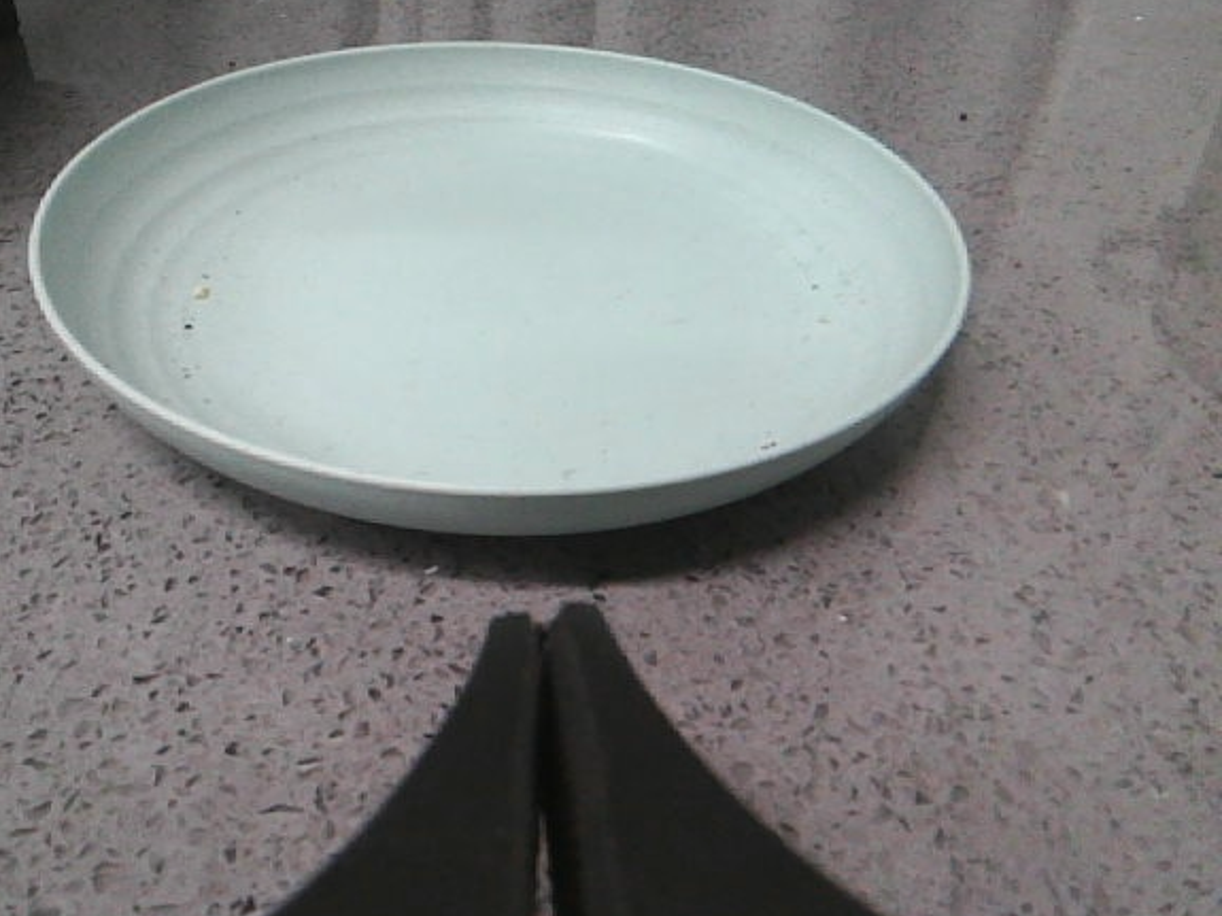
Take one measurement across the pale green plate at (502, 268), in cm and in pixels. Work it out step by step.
Actual size: about 18.7 cm
Edges: (35, 289), (970, 289)
Size in pixels = 970 - 35 = 935 px
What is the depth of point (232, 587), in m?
0.182
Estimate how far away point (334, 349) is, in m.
0.235
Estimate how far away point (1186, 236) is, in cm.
30.7
